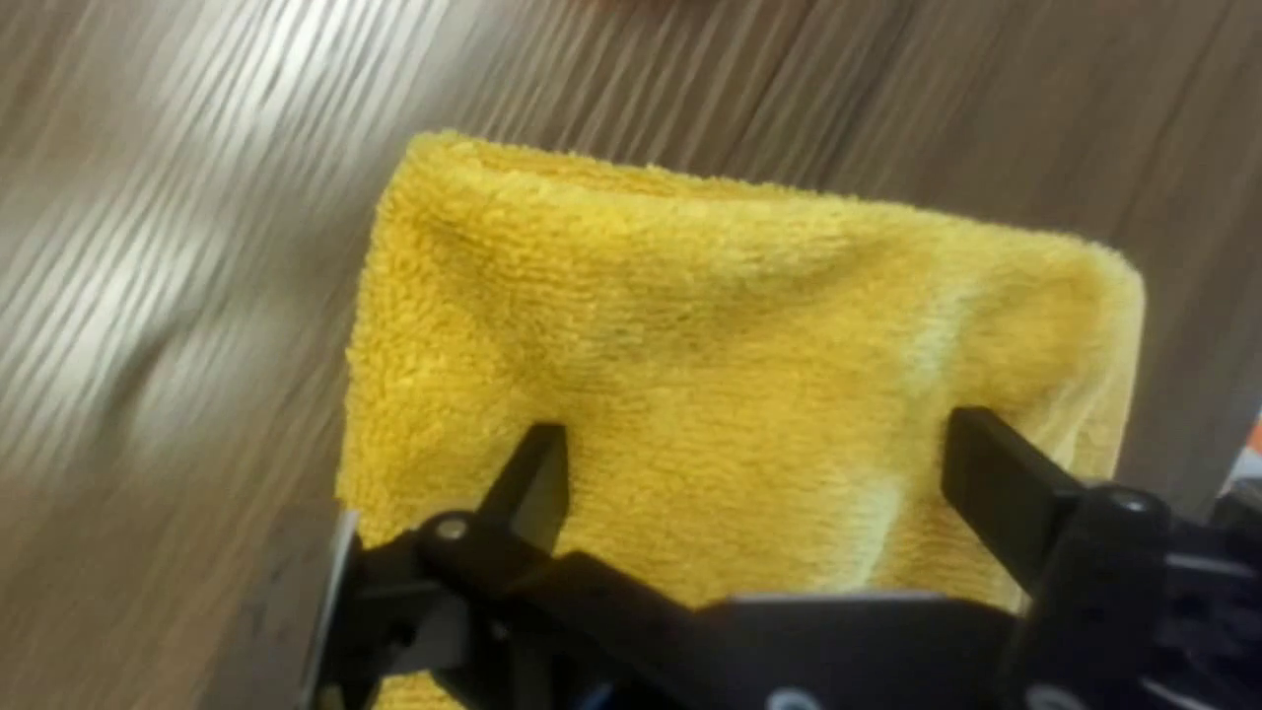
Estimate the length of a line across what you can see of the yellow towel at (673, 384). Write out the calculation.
True span ≈ 17.2 cm
Endpoints: (352, 332), (1118, 457)
Span in pixels = √((1118 - 352)² + (457 - 332)²) = 776 px
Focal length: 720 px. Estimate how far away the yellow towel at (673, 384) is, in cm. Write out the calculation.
Distance = focal length · true span / span in pixels = 720 · 17.2 / 776 = 16.0 cm
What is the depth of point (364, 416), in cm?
14.8
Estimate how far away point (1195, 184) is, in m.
0.185
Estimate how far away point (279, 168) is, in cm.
14.7
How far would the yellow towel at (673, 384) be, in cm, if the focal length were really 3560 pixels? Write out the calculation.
Distance = focal length · true span / span in pixels = 3560 · 17.2 / 776 = 78.9 cm
